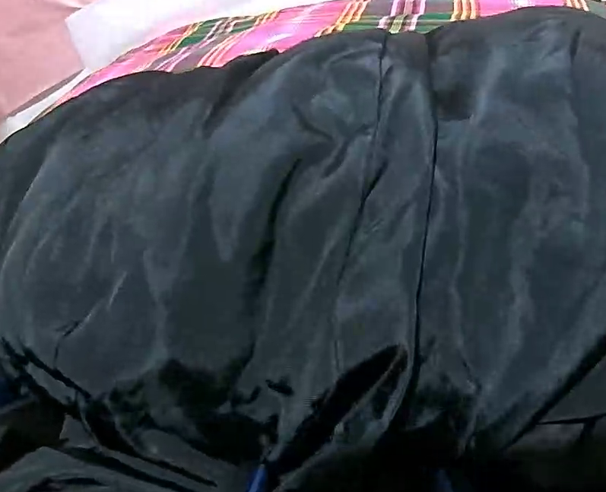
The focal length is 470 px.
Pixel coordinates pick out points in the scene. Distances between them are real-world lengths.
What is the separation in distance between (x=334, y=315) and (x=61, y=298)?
0.088 meters

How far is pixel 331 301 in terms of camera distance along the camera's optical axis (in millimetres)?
101

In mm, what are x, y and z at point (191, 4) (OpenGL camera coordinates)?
(-193, 421, -713)

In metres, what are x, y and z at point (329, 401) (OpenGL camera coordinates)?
(0.005, -0.032, -0.094)

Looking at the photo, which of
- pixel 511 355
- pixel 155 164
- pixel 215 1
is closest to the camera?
pixel 511 355

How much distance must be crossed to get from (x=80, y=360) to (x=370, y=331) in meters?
0.084

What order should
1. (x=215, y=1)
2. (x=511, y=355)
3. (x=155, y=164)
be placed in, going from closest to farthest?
(x=511, y=355) < (x=155, y=164) < (x=215, y=1)

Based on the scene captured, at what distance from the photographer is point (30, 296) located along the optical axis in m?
0.137

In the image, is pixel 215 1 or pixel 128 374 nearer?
pixel 128 374

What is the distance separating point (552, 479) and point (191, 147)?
127mm

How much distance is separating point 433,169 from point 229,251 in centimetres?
5.1

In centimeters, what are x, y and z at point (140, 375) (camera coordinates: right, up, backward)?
(-4.3, -3.2, -11.3)

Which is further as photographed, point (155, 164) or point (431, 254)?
point (155, 164)

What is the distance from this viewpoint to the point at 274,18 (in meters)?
0.610

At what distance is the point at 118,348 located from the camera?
117 mm

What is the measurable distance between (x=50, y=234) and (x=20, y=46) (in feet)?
3.347

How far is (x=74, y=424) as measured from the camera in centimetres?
12.8

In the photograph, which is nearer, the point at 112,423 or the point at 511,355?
the point at 511,355

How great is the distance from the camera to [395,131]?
10.9cm

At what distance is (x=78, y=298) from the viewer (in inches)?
5.07

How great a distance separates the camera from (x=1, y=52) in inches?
34.55

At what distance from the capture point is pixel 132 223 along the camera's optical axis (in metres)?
0.129
